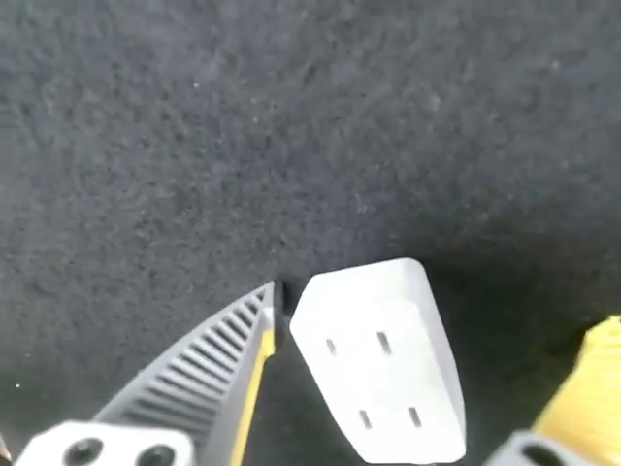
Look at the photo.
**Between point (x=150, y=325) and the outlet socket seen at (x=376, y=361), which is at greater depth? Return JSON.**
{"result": "point (x=150, y=325)"}

